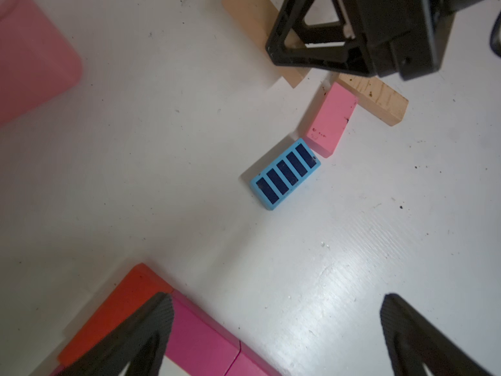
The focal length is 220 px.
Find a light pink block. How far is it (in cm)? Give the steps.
Location: (323, 136)
Edges: (315, 151), (347, 90)
Span in pixels = sqrt((347 - 315)**2 + (151 - 90)**2) = 69 px
Real span ~ 6.1 cm
Depth = focal length * real span / span in pixels = 220 * 6.1 / 69 = 19.4 cm
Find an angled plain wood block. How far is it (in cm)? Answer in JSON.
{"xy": [247, 4], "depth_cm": 16.4}
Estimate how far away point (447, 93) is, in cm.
24.3
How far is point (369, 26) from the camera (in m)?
0.110
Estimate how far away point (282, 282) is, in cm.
17.1
